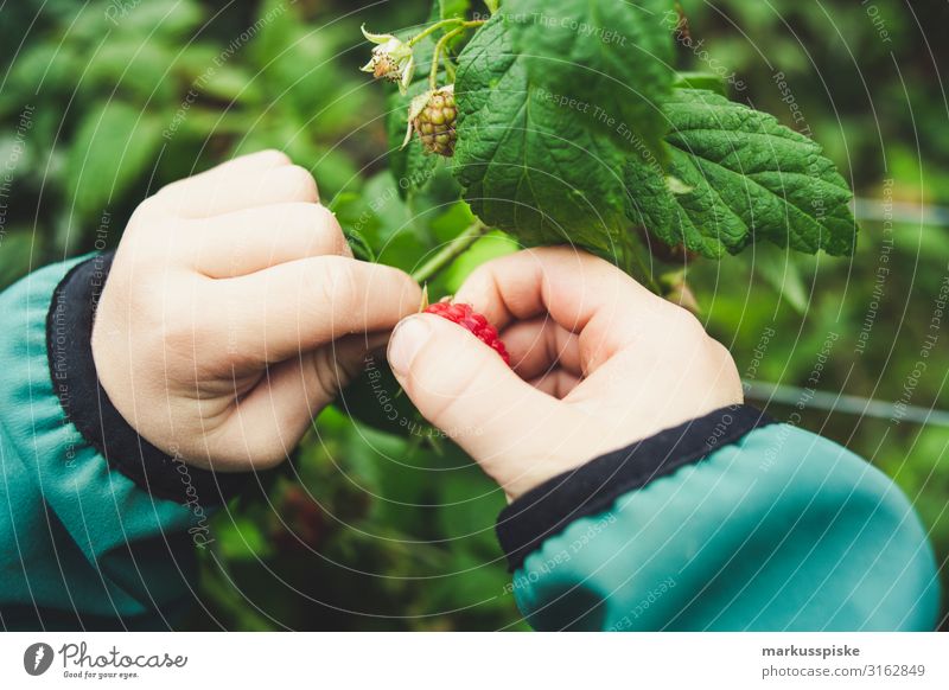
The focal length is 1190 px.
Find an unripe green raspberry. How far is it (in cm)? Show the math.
Location: (438, 122)
Edge pixels: (435, 152), (443, 87)
Size in pixels = sqrt((443 - 435)**2 + (152 - 87)**2) = 65 px
Actual size ~ 1.4 cm
Depth = focal length * actual size / size in pixels = 1190 * 1.4 / 65 = 25.6 cm
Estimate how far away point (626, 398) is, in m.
0.26
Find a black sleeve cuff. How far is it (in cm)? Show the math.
Location: (616, 477)
Edge pixels: (500, 536), (758, 410)
Size in pixels = sqrt((758 - 500)**2 + (536 - 410)**2) = 287 px
Actual size ~ 6.0 cm
Depth = focal length * actual size / size in pixels = 1190 * 6.0 / 287 = 24.9 cm
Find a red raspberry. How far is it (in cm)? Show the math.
Location: (471, 325)
Edge pixels: (435, 302), (510, 358)
Size in pixels = sqrt((510 - 435)**2 + (358 - 302)**2) = 94 px
Actual size ~ 2.1 cm
Depth = focal length * actual size / size in pixels = 1190 * 2.1 / 94 = 26.6 cm
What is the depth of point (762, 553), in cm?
26.2
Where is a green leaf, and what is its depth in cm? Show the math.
Location: (740, 184)
Edge pixels: (626, 163), (852, 215)
Size in pixels = sqrt((852 - 626)**2 + (215 - 163)**2) = 232 px
Actual size ~ 5.0 cm
Depth = focal length * actual size / size in pixels = 1190 * 5.0 / 232 = 25.6 cm
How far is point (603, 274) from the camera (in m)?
0.27
